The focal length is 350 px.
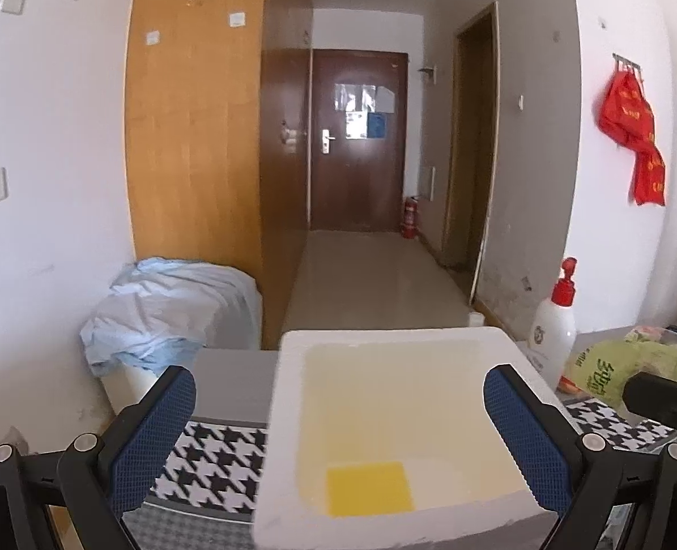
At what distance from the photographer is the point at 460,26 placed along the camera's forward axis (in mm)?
2114

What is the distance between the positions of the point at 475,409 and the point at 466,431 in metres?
0.028

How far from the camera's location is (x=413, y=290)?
2.524 metres

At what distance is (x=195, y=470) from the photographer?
0.298 meters

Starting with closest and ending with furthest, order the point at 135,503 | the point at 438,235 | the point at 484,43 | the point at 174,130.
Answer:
the point at 135,503, the point at 174,130, the point at 484,43, the point at 438,235

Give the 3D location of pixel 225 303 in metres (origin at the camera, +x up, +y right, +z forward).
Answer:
(-0.102, -0.392, 1.165)

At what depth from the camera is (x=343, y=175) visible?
3.695 meters

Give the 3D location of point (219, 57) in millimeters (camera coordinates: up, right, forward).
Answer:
(811, -447, 1067)

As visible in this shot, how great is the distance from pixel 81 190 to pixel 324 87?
302.2 cm

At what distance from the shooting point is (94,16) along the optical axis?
0.746 meters

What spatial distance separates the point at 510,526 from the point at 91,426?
136.2cm

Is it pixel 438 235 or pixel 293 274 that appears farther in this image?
pixel 438 235

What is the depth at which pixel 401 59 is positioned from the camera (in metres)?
3.210

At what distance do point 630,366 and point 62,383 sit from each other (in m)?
1.294

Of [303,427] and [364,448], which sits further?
[364,448]

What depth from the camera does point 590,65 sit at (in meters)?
0.960

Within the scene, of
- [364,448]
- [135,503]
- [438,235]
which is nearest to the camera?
[135,503]

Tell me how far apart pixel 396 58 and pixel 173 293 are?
337.8 cm

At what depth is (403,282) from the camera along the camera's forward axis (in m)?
2.640

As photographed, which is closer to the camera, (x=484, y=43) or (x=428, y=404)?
(x=428, y=404)

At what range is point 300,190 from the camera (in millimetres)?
2841

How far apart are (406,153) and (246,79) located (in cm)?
279.3

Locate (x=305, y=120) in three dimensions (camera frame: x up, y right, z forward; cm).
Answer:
(149.8, -32.0, 314.6)
